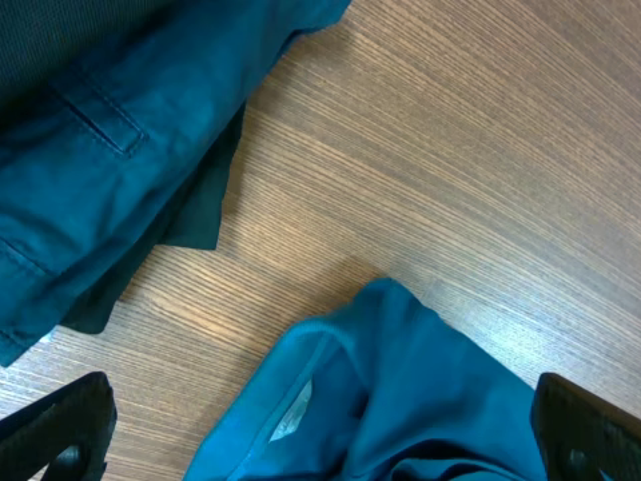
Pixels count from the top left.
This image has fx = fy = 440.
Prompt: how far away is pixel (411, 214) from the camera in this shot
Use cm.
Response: 28.5 centimetres

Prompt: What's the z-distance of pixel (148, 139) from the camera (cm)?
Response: 17.5 centimetres

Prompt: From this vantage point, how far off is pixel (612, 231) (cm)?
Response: 32.8 centimetres

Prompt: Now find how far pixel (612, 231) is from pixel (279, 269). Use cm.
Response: 25.8 centimetres

